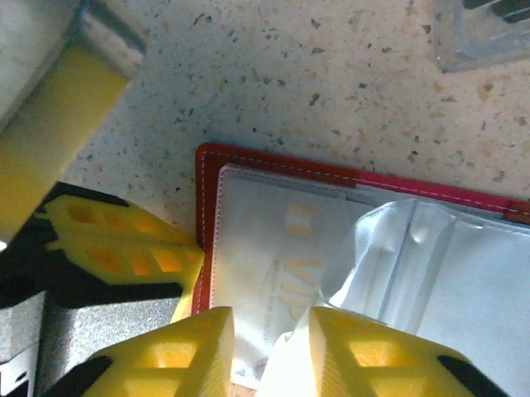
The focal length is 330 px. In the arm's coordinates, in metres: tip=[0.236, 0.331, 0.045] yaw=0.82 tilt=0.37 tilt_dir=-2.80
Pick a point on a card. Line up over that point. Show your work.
Card: pixel (281, 277)
Spot straight below the gripper: (294, 277)
Error right in the image ≈ -0.005 m
Error up in the image ≈ -0.001 m
Image right, in the arm's axes = (cos(yaw), sin(yaw)) = (cos(0.82), sin(0.82)) = (0.682, 0.731)
Image up, in the arm's axes = (-sin(yaw), cos(yaw)) = (-0.731, 0.682)
Move = error right * image right + error up * image up = -0.005 * (0.682, 0.731) + (-0.001) * (-0.731, 0.682) = (-0.003, -0.004) m
Goal = tip + move = (0.236, 0.331) + (-0.003, -0.004) = (0.233, 0.327) m
Distance to move = sqrt((-0.003)^2 + (-0.004)^2) = 0.005 m
Lined up before moving (within 0.02 m)? 0.005 < 0.02, so yes
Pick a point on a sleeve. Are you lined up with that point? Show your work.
Sleeve: pixel (248, 222)
Spot straight below the gripper: (294, 277)
Error right in the image ≈ -0.018 m
Error up in the image ≈ 0.019 m
Image right, in the arm's axes = (cos(yaw), sin(yaw)) = (cos(0.82), sin(0.82)) = (0.682, 0.731)
Image up, in the arm's axes = (-sin(yaw), cos(yaw)) = (-0.731, 0.682)
Move = error right * image right + error up * image up = -0.018 * (0.682, 0.731) + 0.019 * (-0.731, 0.682) = (-0.026, 0.000) m
Goal = tip + move = (0.236, 0.331) + (-0.026, 0.000) = (0.210, 0.331) m
Distance to move = sqrt((-0.026)^2 + 0.000^2) = 0.026 m
Lined up (within 0.02 m)? 0.026 >= 0.02, so no
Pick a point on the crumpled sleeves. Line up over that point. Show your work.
Crumpled sleeves: pixel (431, 249)
Spot straight below the gripper: (294, 277)
Error right in the image ≈ 0.042 m
Error up in the image ≈ 0.018 m
Image right, in the arm's axes = (cos(yaw), sin(yaw)) = (cos(0.82), sin(0.82)) = (0.682, 0.731)
Image up, in the arm's axes = (-sin(yaw), cos(yaw)) = (-0.731, 0.682)
Move = error right * image right + error up * image up = 0.042 * (0.682, 0.731) + 0.018 * (-0.731, 0.682) = (0.015, 0.043) m
Goal = tip + move = (0.236, 0.331) + (0.015, 0.043) = (0.251, 0.374) m
Distance to move = sqrt(0.015^2 + 0.043^2) = 0.046 m
Lined up before moving (within 0.02 m)? 0.046 >= 0.02, so no
